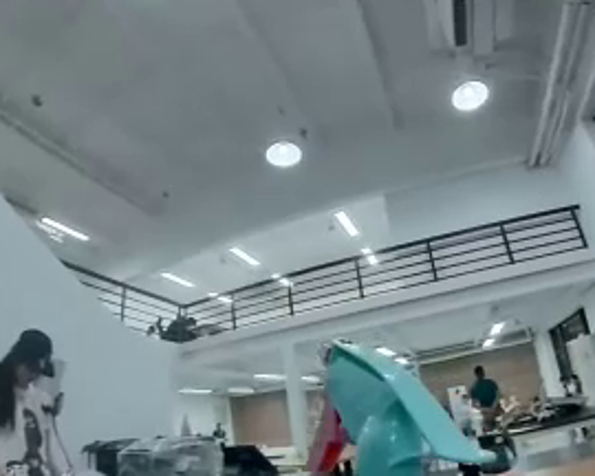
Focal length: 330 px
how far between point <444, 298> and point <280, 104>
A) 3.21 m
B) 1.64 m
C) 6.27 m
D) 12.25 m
A)

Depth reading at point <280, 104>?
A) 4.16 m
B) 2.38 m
A)

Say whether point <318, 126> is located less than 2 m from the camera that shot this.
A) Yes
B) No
B)

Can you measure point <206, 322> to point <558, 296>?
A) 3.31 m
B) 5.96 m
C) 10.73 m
B)

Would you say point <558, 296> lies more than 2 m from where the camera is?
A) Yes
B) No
A)

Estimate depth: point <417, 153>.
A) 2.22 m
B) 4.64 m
B)

